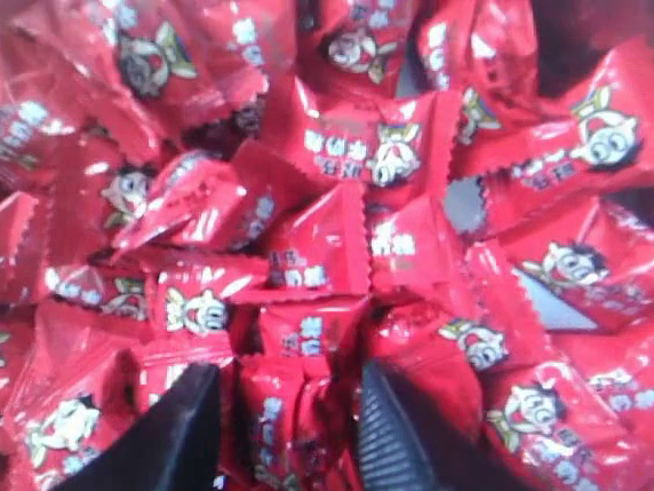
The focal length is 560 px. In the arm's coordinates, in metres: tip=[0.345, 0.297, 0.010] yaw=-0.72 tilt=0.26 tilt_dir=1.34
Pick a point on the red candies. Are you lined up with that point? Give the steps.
Red candies: at (286, 422)
Going straight down, the gripper lands at: (290, 399)
Offset right in the picture: about 0.001 m
Offset up in the picture: about -0.001 m
Picture right, in the arm's axes = (cos(yaw), sin(yaw)) = (cos(-0.72), sin(-0.72)) = (0.752, -0.659)
Picture up, in the arm's axes = (-sin(yaw), cos(yaw)) = (0.659, 0.752)
Move = offset right * picture right + offset up * picture up = 0.001 * (0.752, -0.659) + (-0.001) * (0.659, 0.752) = (0.000, -0.001) m
Goal = tip + move = (0.345, 0.297) + (0.000, -0.001) = (0.345, 0.296) m
Length of the move = sqrt(0.000^2 + (-0.001)^2) = 0.001 m
Lined up (within 0.02 m)? 0.001 < 0.02, so yes
